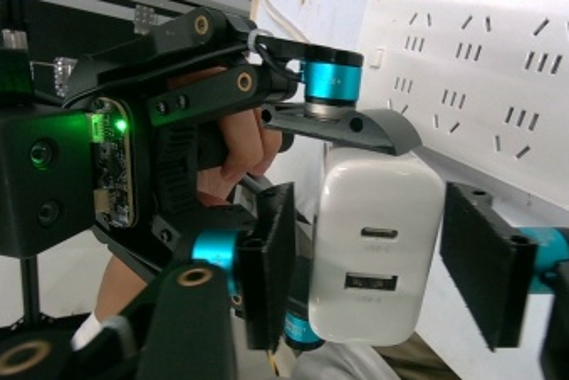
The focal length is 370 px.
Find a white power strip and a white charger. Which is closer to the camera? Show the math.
White power strip: at (532, 78), depth: about 16.4 cm
White charger: at (380, 209), depth: about 6.5 cm
Compare the depths: 6.5 < 16.4
Closer: white charger
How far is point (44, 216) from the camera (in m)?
0.095
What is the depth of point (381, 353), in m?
0.468
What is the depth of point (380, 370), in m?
0.444
